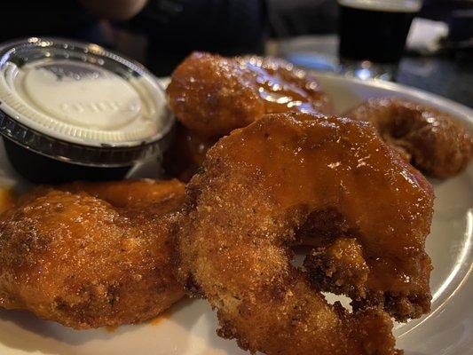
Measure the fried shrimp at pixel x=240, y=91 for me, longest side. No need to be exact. Around 60 millimetres, longest side.
